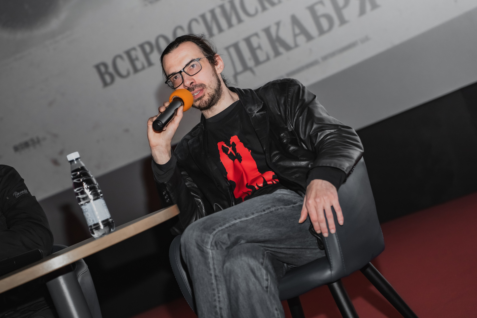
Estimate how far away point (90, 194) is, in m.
2.458
